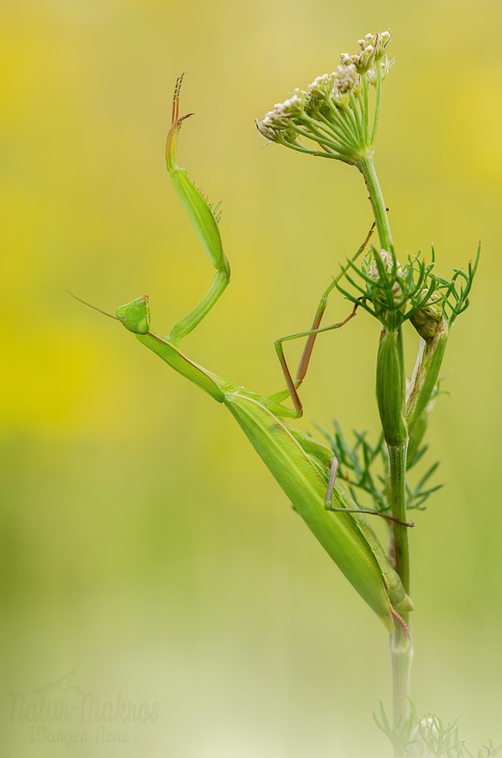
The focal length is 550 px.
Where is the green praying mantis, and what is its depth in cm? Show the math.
Pixel: (268, 418)
Edges: (175, 89), (390, 628)
Span in the image = sqrt((390 - 175)^2 + (628 - 89)^2) = 580 px
Physical span ≈ 10.2 cm
Depth = focal length * physical span / span in the image = 550 * 10.2 / 580 = 9.7 cm
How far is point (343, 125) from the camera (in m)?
0.065
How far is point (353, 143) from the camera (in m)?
0.065
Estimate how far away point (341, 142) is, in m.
0.066
